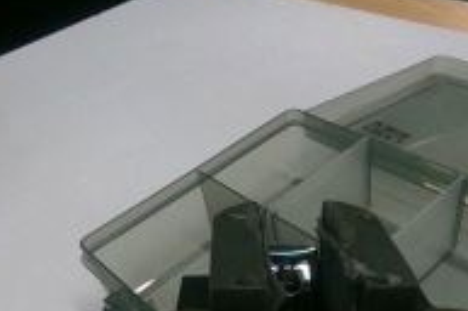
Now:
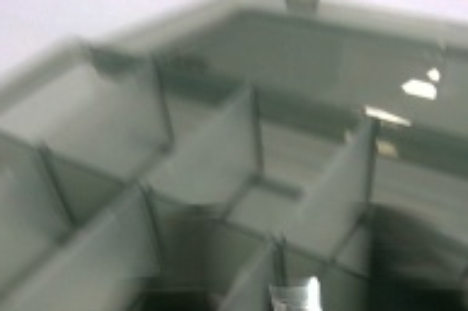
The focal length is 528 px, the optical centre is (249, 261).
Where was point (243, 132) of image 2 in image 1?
[448, 214]
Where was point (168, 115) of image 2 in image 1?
[370, 184]
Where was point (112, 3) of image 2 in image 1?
[311, 59]
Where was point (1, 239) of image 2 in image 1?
hidden
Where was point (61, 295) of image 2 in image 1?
out of view
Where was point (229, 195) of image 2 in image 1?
[423, 269]
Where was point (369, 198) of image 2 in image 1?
out of view
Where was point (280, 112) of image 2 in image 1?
out of view
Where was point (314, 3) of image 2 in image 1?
out of view
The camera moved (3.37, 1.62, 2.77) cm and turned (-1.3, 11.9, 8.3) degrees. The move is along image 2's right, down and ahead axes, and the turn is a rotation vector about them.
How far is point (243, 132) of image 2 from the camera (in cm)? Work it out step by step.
In image 1: (448, 214)
Lens distortion: small
Without the rotation = (448, 214) rotated by (1.3, -11.9, -8.3) degrees = (322, 185)
Parallax in x = 322 - 243 = 79 px
Pixels from centre = 322 - 249 = 73 px
Depth = (focal length * move right - pixels from centre * move ahead) / parallax = (528 * 3.37 - 73 * 2.77) / 79 = (1779.36 - 202.21) / 79 = 1577.15 / 79 = 20.0 cm
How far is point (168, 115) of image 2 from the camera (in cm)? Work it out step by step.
In image 1: (370, 184)
Lens distortion: small
Without the rotation = (370, 184) rotated by (1.3, -11.9, -8.3) degrees = (246, 165)
Parallax in x = 246 - 168 = 78 px
Pixels from centre = 246 - 249 = -3 px
Depth = (focal length * move right - pixels from centre * move ahead) / parallax = (528 * 3.37 - (-3) * 2.77) / 78 = (1779.36 - (-8.31)) / 78 = 1787.67 / 78 = 22.9 cm
